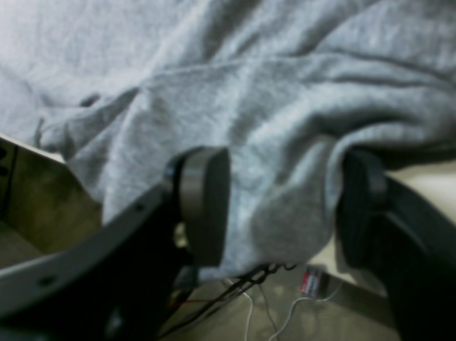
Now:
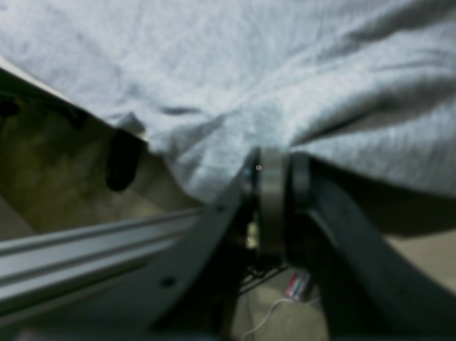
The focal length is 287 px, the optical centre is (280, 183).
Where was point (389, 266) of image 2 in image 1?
on the gripper
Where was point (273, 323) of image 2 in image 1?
[295, 323]
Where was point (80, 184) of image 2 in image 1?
[91, 214]
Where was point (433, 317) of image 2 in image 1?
on the gripper
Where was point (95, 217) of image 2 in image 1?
hidden
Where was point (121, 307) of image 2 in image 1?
on the gripper
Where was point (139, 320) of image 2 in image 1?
on the gripper
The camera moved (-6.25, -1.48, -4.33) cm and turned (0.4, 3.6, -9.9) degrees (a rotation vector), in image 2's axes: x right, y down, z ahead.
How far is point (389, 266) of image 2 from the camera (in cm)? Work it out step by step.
In image 1: it moves with the camera, so can't triangulate
Estimated depth ≈ 6.2 cm
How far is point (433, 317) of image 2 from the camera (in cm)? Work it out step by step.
In image 1: it moves with the camera, so can't triangulate
Estimated depth ≈ 4.9 cm
